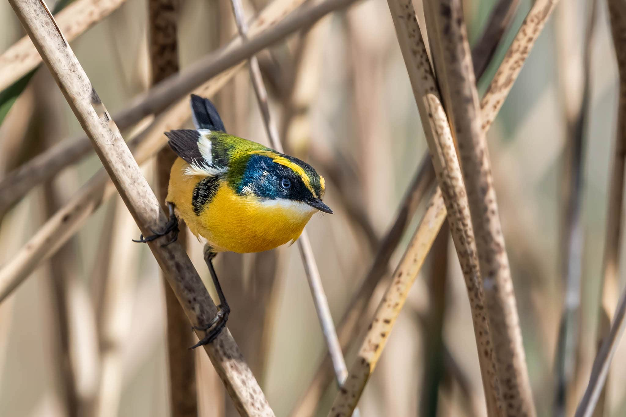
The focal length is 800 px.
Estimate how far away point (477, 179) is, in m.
0.20
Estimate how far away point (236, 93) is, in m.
0.35
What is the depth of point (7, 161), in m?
0.32
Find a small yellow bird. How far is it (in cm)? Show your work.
Position in the image: (235, 194)
Edge pixels: (191, 94), (259, 250)
Size in pixels = sqrt((259 - 191)^2 + (250 - 94)^2) = 170 px
Real size ≈ 5.6 cm
Depth = focal length * real size / size in pixels = 800 * 5.6 / 170 = 26.4 cm
